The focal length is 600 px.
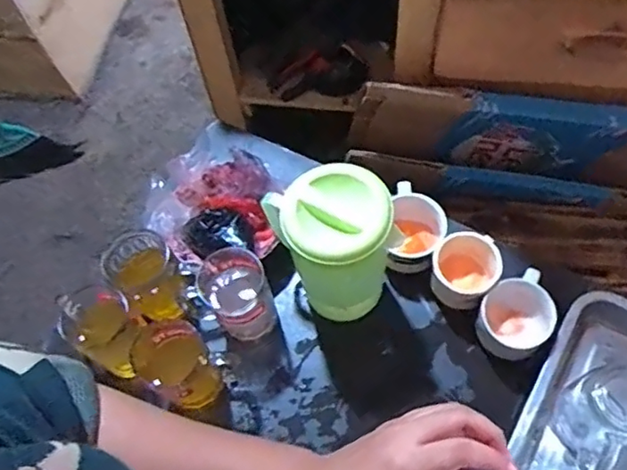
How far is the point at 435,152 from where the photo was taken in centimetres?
96.2

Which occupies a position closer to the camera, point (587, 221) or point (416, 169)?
point (416, 169)

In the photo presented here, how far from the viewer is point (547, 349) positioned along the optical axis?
67.7 centimetres

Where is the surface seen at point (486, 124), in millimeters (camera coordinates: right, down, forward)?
(241, -154, 833)

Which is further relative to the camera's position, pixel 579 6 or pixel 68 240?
pixel 68 240

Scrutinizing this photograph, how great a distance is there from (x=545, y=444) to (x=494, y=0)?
526mm

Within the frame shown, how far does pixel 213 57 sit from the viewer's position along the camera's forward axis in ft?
2.925

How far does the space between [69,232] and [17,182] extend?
29.1cm

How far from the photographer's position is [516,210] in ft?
3.088

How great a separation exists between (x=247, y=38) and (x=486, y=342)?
607 millimetres

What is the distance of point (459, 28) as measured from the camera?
2.506ft

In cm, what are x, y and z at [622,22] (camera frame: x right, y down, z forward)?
(37.3, -25.6, 71.5)

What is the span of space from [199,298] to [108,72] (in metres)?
1.432

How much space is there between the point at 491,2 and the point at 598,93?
0.199 metres

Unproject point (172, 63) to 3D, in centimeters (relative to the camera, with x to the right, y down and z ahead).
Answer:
(-47.4, -57.7, 205.8)

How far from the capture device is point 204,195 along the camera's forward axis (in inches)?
31.83

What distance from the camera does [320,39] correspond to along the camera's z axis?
0.975 meters

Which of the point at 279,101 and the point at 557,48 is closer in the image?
the point at 557,48

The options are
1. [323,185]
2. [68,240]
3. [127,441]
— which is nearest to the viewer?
[127,441]

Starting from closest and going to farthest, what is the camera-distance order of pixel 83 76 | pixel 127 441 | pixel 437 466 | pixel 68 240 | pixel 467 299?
1. pixel 437 466
2. pixel 127 441
3. pixel 467 299
4. pixel 68 240
5. pixel 83 76

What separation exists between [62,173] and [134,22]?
2.001ft

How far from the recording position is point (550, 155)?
94.1cm

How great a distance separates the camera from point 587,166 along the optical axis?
0.962 meters
